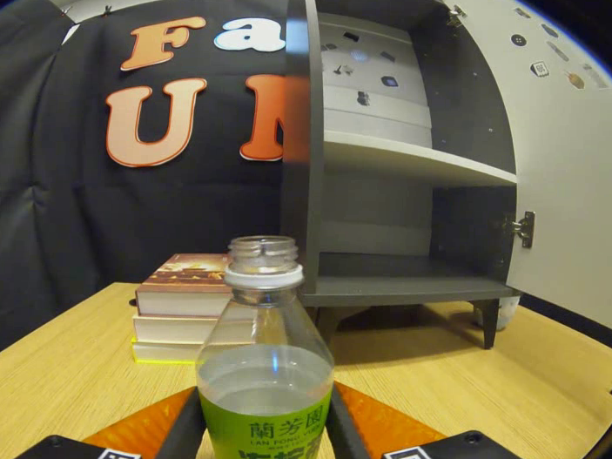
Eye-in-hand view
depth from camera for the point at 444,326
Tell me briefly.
It's roughly 49.4 cm from the lens.
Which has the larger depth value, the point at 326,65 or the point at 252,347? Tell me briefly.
the point at 326,65
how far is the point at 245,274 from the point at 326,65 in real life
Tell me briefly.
That's roughly 68.4 cm.
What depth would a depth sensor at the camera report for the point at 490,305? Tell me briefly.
I'd estimate 37.8 cm.
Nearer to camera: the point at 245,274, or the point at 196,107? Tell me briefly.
That's the point at 245,274.
